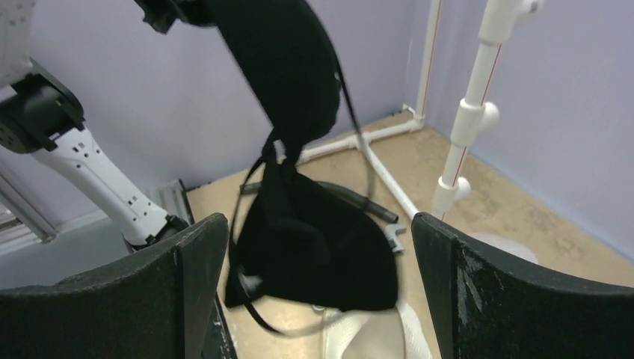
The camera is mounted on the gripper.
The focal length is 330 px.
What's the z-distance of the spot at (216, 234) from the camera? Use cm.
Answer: 13cm
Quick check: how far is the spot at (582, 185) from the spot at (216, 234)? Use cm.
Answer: 79cm
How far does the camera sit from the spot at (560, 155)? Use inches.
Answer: 27in
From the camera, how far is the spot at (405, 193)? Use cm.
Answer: 74cm
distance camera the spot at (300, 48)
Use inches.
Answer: 7in
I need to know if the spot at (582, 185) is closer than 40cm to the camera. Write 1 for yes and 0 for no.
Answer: 0
